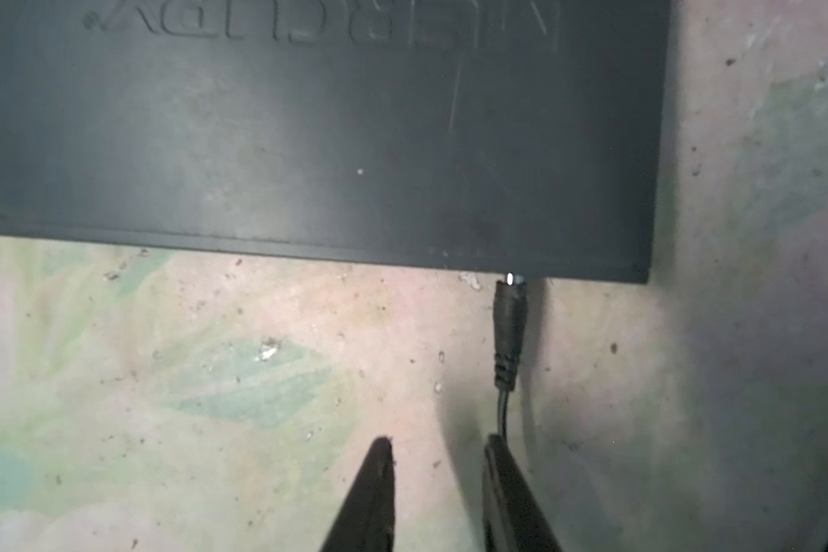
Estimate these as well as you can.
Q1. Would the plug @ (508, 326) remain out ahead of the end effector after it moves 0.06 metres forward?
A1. no

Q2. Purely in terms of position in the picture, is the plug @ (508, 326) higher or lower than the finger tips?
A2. higher

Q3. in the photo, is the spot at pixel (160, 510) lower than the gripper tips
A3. yes

